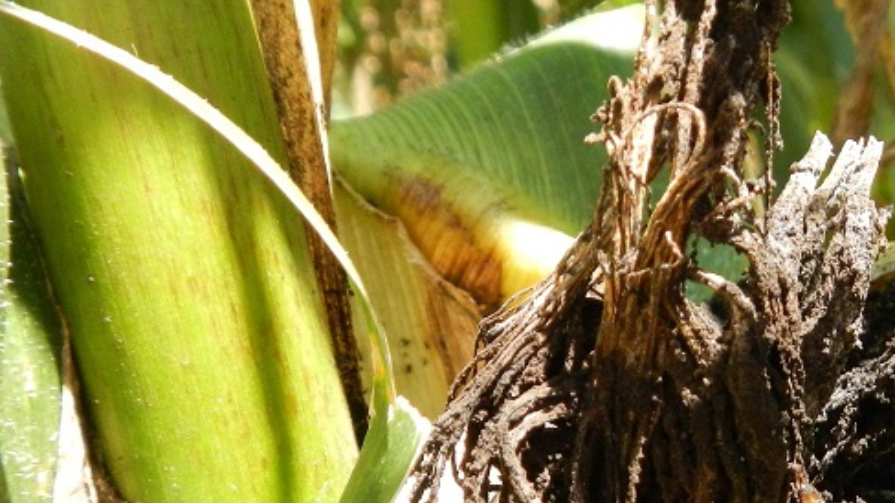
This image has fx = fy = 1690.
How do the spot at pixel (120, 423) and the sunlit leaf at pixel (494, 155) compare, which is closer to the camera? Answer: The spot at pixel (120, 423).
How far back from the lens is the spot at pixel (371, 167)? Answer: About 21.2cm.
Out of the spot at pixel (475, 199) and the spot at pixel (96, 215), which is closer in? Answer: The spot at pixel (96, 215).
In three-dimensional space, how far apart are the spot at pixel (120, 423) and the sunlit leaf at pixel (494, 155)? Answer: About 6.8cm.
